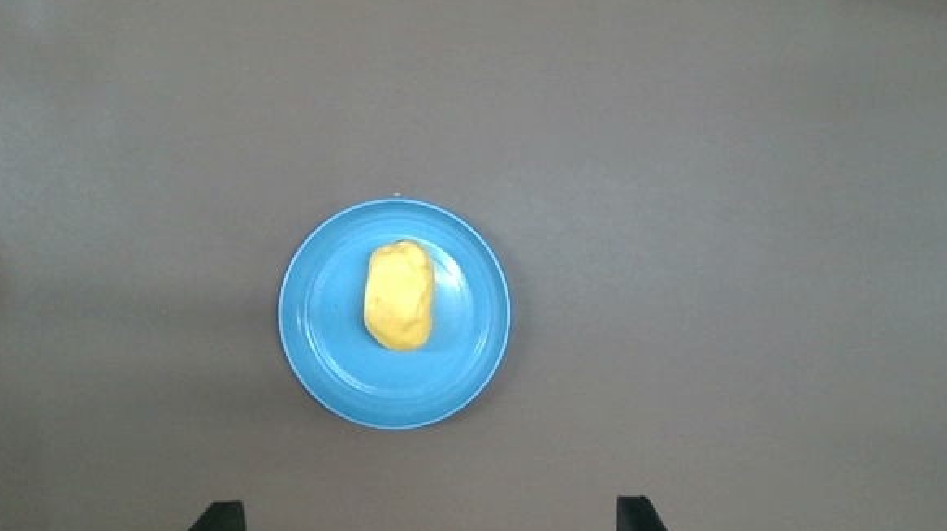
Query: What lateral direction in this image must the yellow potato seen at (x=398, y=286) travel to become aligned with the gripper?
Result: Right.
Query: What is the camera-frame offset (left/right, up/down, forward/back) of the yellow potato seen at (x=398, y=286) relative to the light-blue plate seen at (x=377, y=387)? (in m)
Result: Right: 0.024m / up: 0.089m / back: 0.049m.
